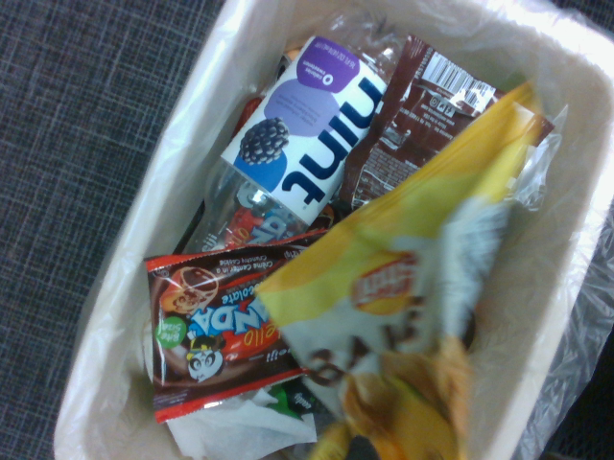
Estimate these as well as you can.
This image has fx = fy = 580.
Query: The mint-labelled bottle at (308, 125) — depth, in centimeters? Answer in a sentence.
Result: The camera is separated from the mint-labelled bottle at (308, 125) by 36.2 centimeters.
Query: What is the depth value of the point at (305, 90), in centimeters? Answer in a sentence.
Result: Looking through the camera, the point at (305, 90) is about 36.2 centimeters away.
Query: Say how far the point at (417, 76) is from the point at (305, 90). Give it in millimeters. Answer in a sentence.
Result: In the real scene, the point at (417, 76) and the point at (305, 90) are separated by 72 millimeters, point to point.
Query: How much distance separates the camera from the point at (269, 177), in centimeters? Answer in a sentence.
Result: The point at (269, 177) is at a depth of 36.0 centimeters.
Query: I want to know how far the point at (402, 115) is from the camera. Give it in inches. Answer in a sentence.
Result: The estimated depth of the point at (402, 115) from the camera is 14.5 inches.
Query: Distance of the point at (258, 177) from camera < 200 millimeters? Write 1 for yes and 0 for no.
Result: 0
